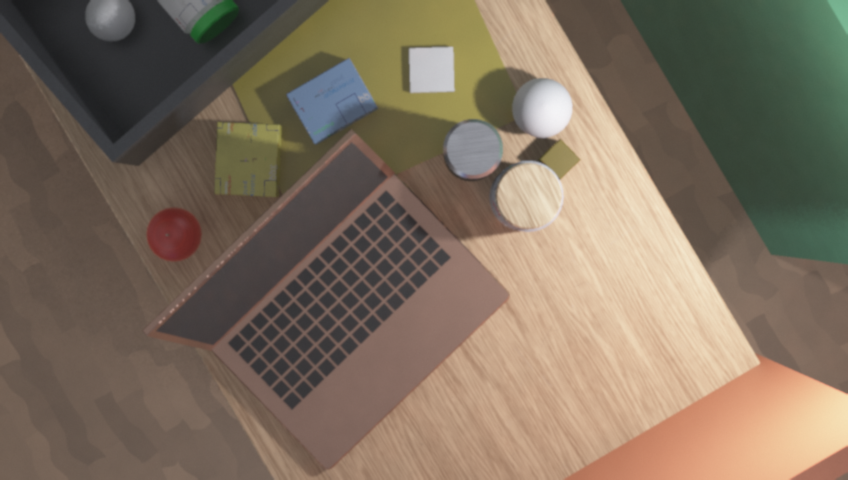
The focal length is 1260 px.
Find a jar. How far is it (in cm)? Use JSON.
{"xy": [526, 196], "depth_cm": 139.8}
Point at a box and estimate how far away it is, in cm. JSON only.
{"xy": [332, 101], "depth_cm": 148.0}
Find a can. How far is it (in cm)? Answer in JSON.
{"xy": [472, 149], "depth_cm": 138.3}
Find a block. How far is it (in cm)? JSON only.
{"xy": [559, 159], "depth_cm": 147.2}
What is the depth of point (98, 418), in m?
2.32
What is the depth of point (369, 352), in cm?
150.0
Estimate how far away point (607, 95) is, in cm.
228.8
